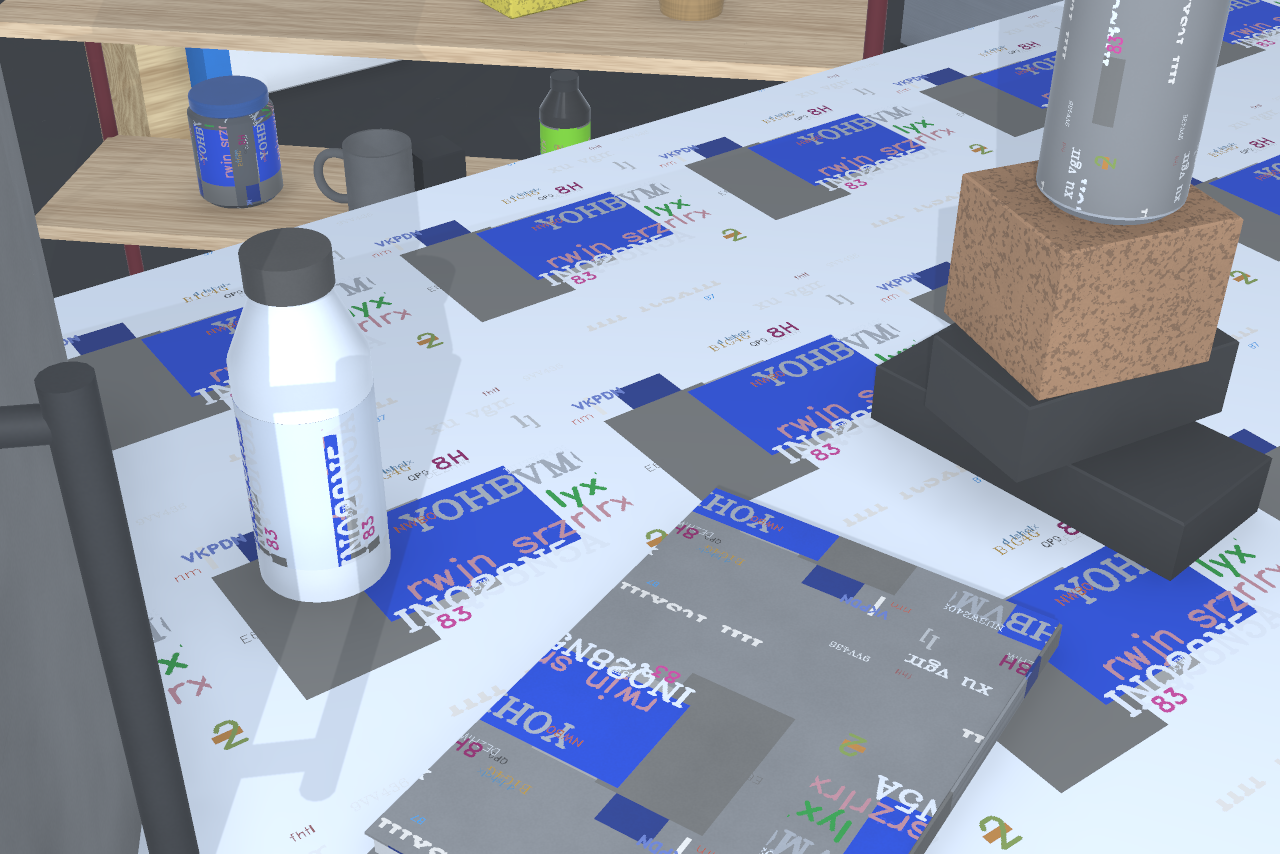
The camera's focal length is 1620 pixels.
Question: The bottle at pixel (307, 422) is how far from the camera, in meters? No need to be exact.
Answer: About 0.54 m.

Question: depth of the box at pixel (1085, 284)
(Unit: meters) No need to be exact.
Answer: About 0.56 m.

Question: Need the farther of pixel (94, 742) and pixel (335, 533) from the camera.
Answer: Pixel (335, 533).

Question: Am I right that pixel (37, 469) is closer to the camera than pixel (1153, 528), or not? Answer yes or no.
Answer: Yes.

Question: For pixel (1217, 3) and pixel (1263, 135), whose distance to the camera is larger?
Answer: Pixel (1263, 135).

